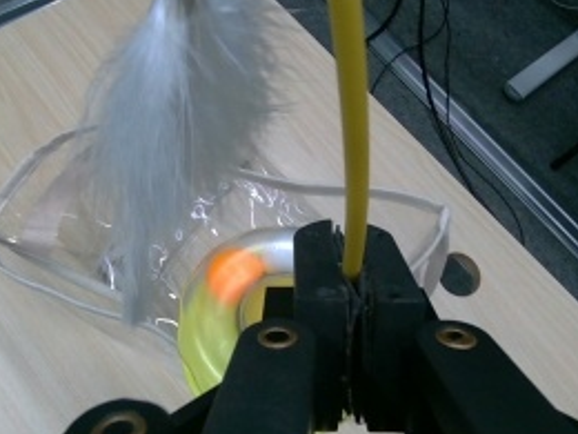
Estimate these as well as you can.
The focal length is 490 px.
depth reading for the spot at [285, 368] ... 66 millimetres.
nearer to lens (the spot at [165, 263] / the spot at [539, 188]) ... The spot at [165, 263].
the spot at [30, 348] distance to camera ... 436 millimetres.
depth at the spot at [278, 352] ... 70 millimetres.
farther object (the spot at [525, 148] | the spot at [47, 36]) ... The spot at [525, 148].
